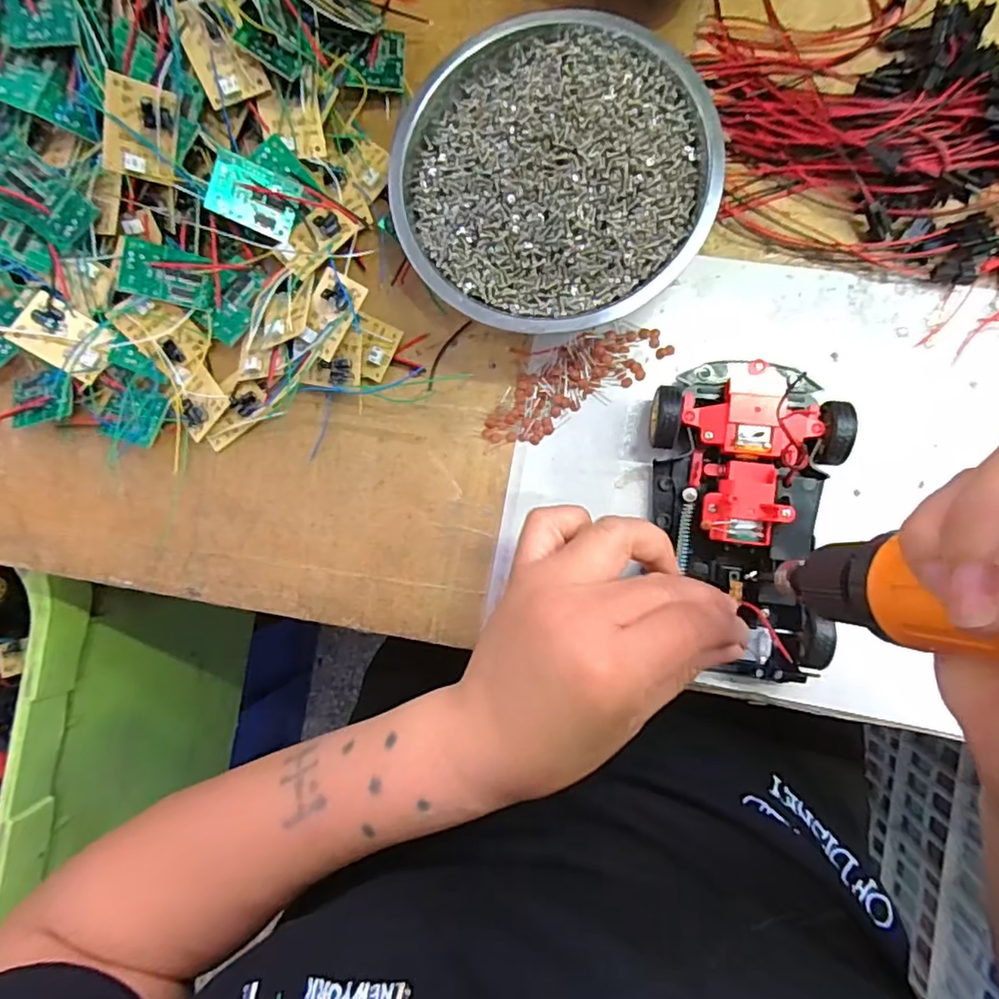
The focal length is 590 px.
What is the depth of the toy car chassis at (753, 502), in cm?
27.0
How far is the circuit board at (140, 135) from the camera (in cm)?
27.4
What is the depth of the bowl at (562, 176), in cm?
28.3
